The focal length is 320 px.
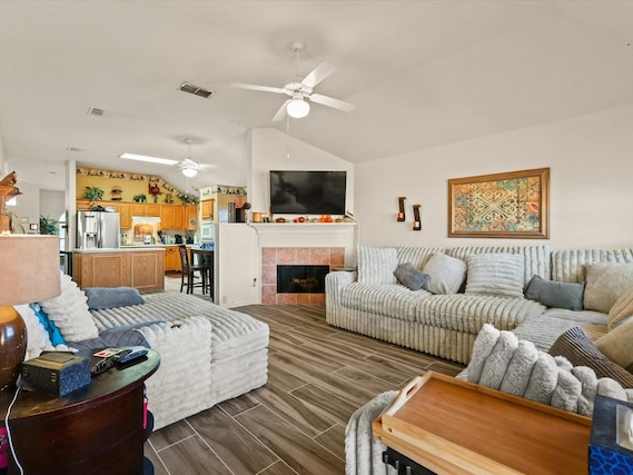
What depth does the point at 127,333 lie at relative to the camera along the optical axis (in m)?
1.76

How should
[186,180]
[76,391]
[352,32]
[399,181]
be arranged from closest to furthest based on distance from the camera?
[76,391] → [352,32] → [399,181] → [186,180]

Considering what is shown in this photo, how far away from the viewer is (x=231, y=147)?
19.9 feet

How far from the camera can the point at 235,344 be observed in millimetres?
2233

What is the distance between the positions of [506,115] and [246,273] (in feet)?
13.2

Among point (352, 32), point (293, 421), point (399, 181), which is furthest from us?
point (399, 181)

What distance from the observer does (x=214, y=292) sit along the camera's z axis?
16.7 feet

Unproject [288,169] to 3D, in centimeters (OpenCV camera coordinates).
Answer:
(-46, -112, 525)

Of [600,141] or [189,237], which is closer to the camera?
[600,141]

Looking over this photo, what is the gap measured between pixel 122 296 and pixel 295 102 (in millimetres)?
2349

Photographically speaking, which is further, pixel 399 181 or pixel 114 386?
pixel 399 181

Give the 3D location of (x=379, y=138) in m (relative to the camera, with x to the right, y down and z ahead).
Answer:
(0.89, -1.40, 4.57)

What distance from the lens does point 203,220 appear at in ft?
27.7

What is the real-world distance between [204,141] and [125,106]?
5.48 feet

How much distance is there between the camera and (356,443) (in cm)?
90

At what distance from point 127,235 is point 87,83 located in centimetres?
580

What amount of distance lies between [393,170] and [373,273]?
68.7 inches

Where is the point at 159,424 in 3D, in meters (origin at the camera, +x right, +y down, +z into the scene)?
(-0.95, 1.12, 1.90)

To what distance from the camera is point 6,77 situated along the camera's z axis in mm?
3274

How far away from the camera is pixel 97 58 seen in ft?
9.89

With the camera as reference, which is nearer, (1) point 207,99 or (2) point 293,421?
(2) point 293,421

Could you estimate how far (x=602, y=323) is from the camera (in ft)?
7.92

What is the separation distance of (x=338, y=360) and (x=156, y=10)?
324 cm
